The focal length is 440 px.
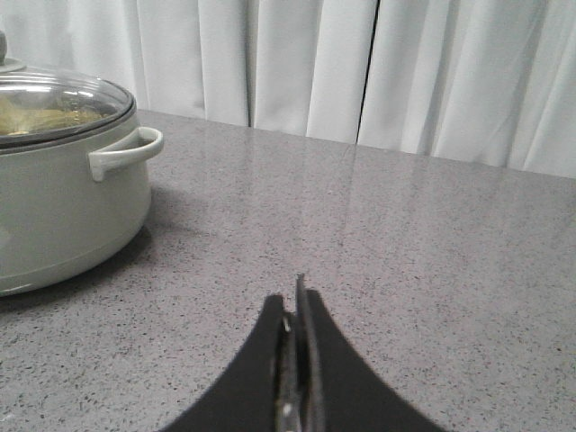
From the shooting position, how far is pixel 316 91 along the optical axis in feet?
2.435

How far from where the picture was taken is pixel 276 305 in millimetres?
104

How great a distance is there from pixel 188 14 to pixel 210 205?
394 mm

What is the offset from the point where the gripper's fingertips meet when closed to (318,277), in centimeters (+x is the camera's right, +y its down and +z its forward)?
(2.9, 3.7, 30.8)

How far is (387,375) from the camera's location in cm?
32.7

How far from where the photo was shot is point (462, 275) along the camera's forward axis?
444 millimetres

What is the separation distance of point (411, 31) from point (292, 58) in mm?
193

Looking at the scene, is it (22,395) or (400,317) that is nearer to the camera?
(22,395)

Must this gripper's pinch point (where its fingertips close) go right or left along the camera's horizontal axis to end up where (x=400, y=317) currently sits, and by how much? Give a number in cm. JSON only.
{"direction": "right", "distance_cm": 9.7}

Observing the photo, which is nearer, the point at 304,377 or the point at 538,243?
the point at 304,377

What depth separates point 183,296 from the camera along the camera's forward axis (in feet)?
1.270

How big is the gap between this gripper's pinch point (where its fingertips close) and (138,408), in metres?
0.224

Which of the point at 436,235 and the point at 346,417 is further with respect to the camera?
the point at 436,235

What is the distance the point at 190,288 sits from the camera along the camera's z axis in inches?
15.65

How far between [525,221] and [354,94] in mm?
323

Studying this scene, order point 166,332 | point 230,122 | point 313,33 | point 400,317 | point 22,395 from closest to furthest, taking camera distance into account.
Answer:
point 22,395, point 166,332, point 400,317, point 313,33, point 230,122

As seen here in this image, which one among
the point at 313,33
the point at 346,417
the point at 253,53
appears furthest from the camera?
the point at 253,53

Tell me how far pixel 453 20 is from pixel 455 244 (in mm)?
350

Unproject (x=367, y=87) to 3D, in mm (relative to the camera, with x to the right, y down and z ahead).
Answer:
(133, -191, 718)

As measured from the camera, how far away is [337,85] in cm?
72.8

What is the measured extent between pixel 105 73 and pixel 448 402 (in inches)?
32.05

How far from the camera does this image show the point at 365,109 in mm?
732

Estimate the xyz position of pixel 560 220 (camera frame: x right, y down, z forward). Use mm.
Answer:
(346, 19, 563)

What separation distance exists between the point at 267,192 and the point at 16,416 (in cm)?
36.6

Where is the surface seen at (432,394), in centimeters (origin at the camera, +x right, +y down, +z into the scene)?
(10.4, 13.3, 31.5)

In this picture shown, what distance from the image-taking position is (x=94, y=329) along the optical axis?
34.8 cm

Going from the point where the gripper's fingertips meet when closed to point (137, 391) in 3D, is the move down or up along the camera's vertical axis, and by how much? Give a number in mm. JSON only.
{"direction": "down", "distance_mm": 93}
